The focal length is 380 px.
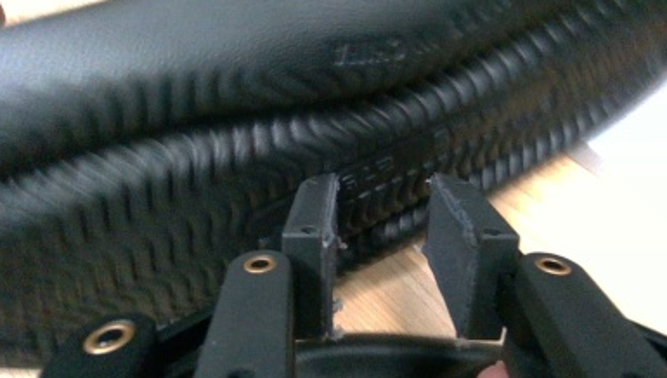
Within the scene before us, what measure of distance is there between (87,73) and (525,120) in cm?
12.8

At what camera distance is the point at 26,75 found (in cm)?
7.4

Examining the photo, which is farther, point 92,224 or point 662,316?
point 662,316

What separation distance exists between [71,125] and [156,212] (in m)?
0.03

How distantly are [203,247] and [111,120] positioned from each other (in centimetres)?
3.6

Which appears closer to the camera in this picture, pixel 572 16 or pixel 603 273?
pixel 572 16

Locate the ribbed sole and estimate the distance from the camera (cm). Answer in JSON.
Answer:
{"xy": [239, 181], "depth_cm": 9.1}

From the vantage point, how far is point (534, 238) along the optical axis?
15.0 centimetres

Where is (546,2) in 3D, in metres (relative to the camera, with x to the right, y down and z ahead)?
(0.058, -0.051, 0.100)

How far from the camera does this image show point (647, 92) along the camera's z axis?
6.38 inches

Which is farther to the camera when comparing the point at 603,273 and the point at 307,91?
the point at 603,273

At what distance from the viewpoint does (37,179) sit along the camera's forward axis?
0.08m

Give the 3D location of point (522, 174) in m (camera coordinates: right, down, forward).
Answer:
(0.075, -0.006, 0.147)

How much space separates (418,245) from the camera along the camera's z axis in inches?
6.02

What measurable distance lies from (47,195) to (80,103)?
2.1 cm

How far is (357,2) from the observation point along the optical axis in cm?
8.7

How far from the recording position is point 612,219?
15.0 centimetres

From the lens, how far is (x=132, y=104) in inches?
3.15
